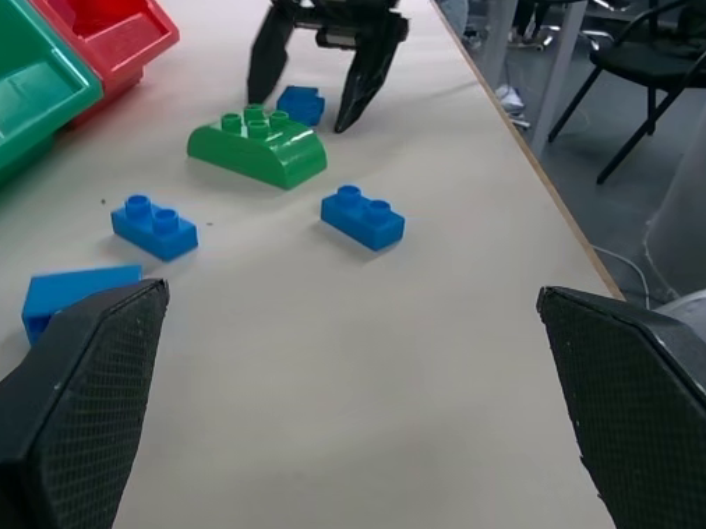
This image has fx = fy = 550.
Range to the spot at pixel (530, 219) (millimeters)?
It's about 244 mm away.
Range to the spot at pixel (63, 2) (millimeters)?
It's about 288 mm away.
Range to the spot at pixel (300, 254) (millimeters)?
It's about 211 mm away.
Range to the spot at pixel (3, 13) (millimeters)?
It's about 246 mm away.
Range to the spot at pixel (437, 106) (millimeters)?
It's about 349 mm away.
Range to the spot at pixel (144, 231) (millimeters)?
It's about 200 mm away.
